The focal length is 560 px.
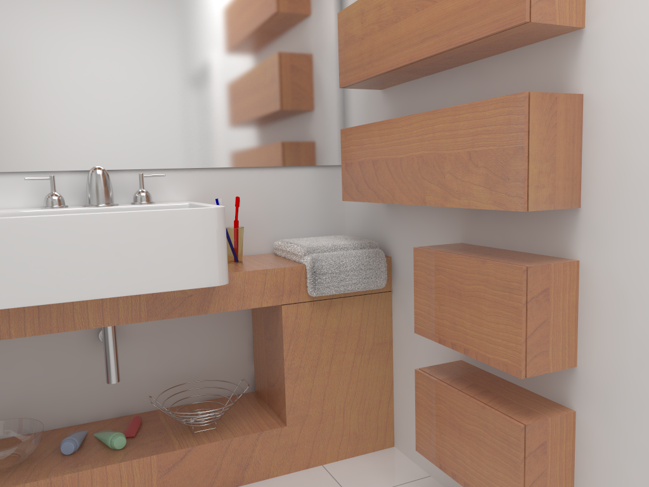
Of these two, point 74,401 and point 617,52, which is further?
point 74,401

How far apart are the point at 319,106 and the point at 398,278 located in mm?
756

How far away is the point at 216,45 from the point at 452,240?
1.10 m

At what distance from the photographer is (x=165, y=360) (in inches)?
81.0

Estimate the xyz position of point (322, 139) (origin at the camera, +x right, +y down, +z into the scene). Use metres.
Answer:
(-0.01, -0.41, 2.22)

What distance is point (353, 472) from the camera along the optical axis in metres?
1.90

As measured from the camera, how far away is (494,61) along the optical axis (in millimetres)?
1446

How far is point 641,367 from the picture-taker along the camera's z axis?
1.13m

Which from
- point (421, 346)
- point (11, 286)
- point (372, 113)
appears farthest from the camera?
point (372, 113)

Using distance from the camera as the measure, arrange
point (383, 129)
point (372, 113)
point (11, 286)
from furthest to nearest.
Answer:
point (372, 113)
point (383, 129)
point (11, 286)

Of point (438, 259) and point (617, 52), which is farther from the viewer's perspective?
point (438, 259)

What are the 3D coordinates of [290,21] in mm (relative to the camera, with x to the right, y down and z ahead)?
(-128, -839, 2122)

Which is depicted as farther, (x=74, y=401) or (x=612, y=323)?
(x=74, y=401)

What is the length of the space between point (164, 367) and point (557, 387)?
4.44ft

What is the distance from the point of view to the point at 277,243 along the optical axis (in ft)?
6.92

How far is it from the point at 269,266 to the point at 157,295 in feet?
1.24

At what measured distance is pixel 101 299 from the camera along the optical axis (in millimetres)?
1609

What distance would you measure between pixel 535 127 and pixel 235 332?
1.39 metres

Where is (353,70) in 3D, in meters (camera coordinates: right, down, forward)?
(0.09, -0.55, 1.81)

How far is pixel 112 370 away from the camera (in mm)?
1740

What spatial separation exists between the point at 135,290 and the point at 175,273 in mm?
109

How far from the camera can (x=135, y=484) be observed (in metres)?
1.70

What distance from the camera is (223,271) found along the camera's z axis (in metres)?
1.56
